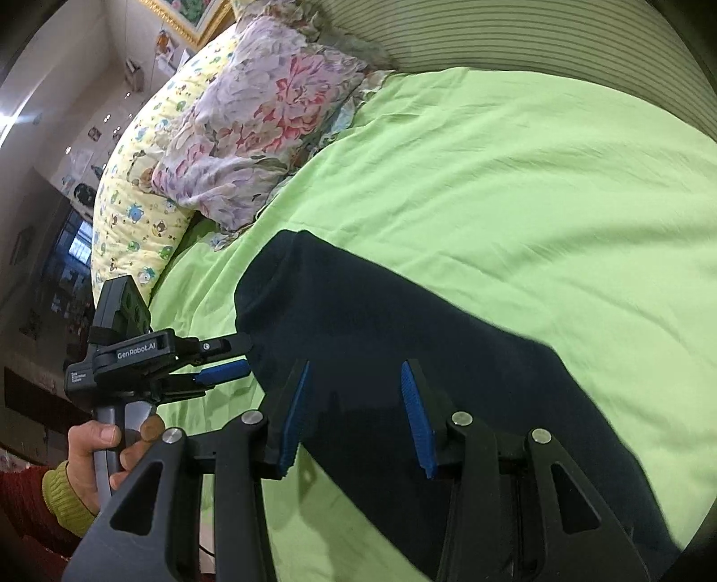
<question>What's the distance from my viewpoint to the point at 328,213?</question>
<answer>It's 27.3 centimetres away.</answer>
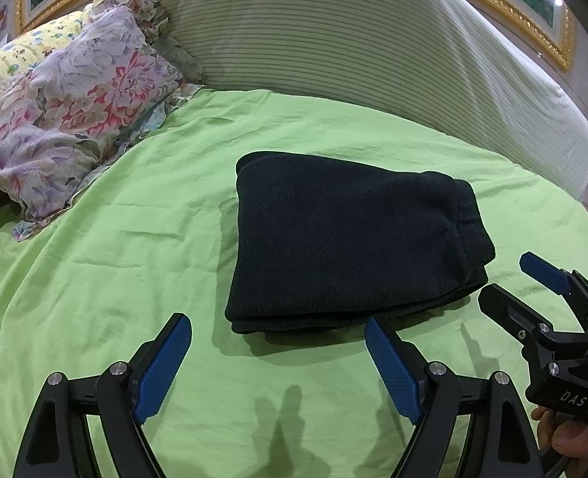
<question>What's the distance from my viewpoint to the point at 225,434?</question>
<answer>It's 14.1 centimetres away.</answer>
